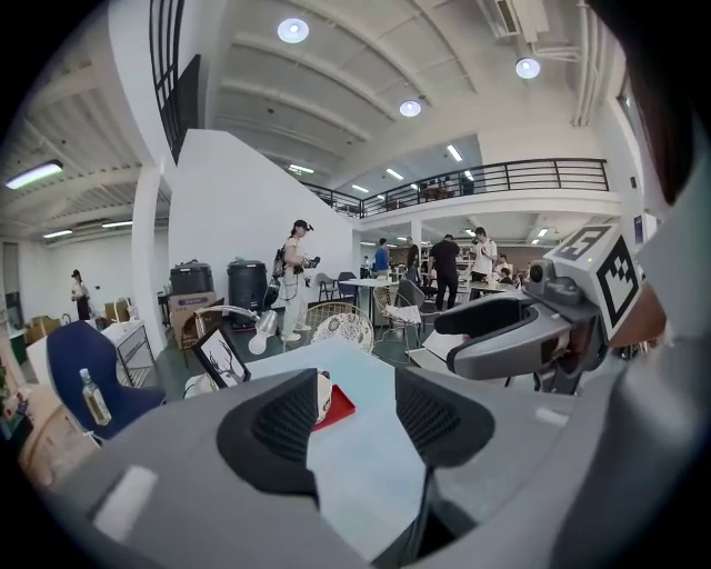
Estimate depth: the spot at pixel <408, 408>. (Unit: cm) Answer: 7.7 cm
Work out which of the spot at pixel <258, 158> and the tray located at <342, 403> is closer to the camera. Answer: the tray located at <342, 403>
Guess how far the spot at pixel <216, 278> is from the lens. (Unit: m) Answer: 2.275 m
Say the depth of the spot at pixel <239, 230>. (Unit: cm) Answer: 247.9 cm
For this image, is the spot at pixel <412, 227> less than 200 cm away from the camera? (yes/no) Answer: no
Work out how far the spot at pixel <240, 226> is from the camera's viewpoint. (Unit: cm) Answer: 248.1 cm
